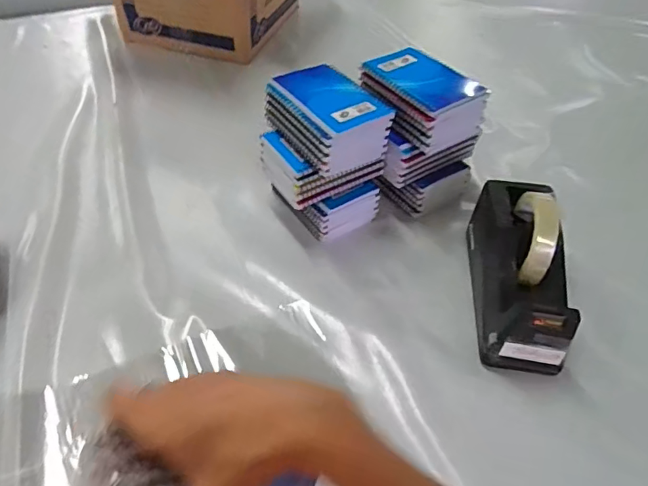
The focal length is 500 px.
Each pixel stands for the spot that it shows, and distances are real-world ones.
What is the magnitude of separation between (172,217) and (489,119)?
0.547 metres

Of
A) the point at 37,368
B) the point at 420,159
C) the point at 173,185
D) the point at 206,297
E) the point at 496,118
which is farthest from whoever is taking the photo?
the point at 496,118

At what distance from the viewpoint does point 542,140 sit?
31.62 inches

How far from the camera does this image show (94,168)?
0.696 meters

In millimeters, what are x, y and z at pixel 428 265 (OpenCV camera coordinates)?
(128, 28, 625)

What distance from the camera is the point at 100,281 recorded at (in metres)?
0.570

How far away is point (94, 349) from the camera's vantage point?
50.5 centimetres

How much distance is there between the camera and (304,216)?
62.1 cm

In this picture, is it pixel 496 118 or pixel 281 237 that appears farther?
pixel 496 118

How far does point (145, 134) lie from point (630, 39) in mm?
1335

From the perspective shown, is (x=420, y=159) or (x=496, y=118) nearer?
(x=420, y=159)

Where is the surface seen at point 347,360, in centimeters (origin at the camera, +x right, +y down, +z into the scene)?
(2.3, 11.8, 50.1)

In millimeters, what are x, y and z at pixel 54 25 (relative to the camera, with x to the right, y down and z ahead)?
(-591, -479, 1047)

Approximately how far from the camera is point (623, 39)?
1.423 metres

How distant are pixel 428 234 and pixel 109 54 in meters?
0.744

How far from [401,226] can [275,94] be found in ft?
0.791

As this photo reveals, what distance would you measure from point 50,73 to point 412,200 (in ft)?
2.466

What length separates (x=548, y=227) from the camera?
1.660ft

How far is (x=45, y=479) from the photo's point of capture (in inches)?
15.37

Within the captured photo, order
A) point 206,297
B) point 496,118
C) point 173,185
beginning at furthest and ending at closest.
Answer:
point 496,118
point 173,185
point 206,297

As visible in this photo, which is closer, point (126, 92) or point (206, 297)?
point (206, 297)

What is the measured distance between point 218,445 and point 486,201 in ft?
1.514

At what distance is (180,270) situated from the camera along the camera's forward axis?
1.912 feet
